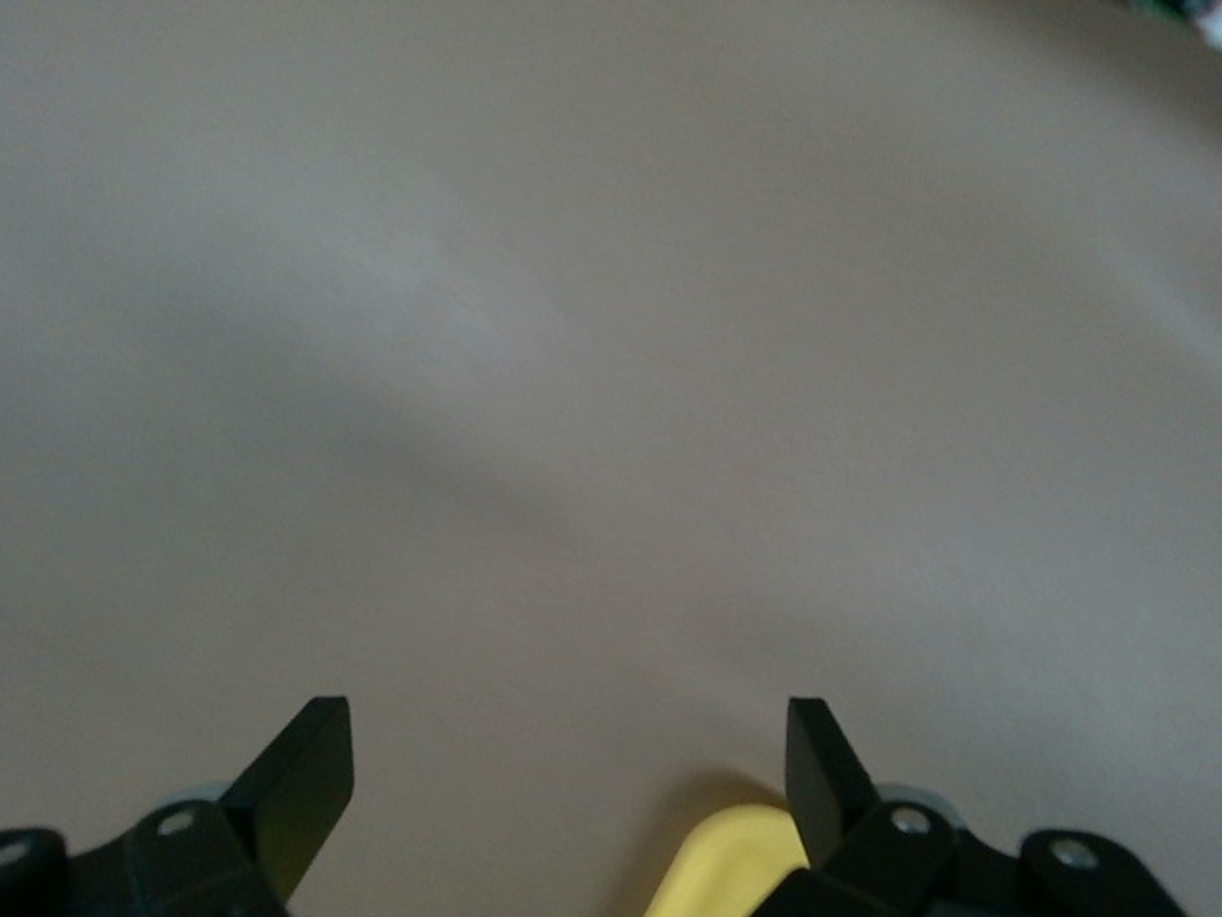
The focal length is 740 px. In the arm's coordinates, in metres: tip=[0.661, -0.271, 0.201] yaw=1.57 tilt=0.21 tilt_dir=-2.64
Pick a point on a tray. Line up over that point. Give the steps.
Tray: pixel (736, 864)
Spot straight below the gripper: (639, 632)
Error right in the picture ≈ 0.044 m
Error up in the picture ≈ -0.112 m
Picture right, in the arm's axes = (cos(yaw), sin(yaw)) = (cos(1.57), sin(1.57)) = (0.001, 1.000)
Picture up, in the arm's axes = (-sin(yaw), cos(yaw)) = (-1.000, 0.001)
Move = error right × picture right + error up × picture up = 0.044 × (0.001, 1.000) + (-0.112) × (-1.000, 0.001) = (0.112, 0.044) m
New position = tip + move = (0.661, -0.271) + (0.112, 0.044) = (0.773, -0.227) m
Length of the move = √(0.112² + 0.044²) = 0.120 m
Lined up before the move (within 0.02 m)? 0.120 ≥ 0.02, so no
